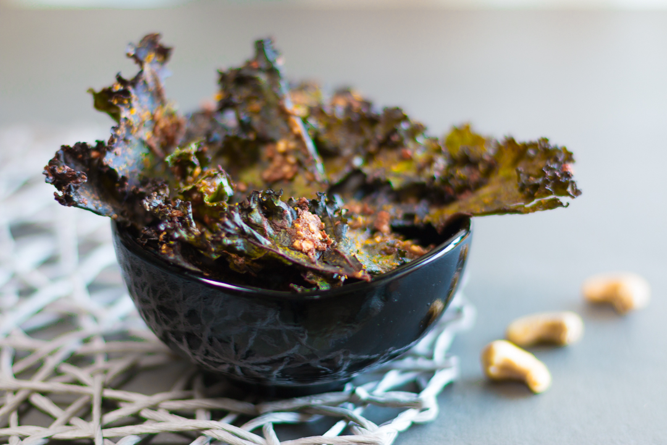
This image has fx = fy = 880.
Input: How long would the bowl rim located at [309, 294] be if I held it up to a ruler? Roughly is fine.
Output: 0.10 m
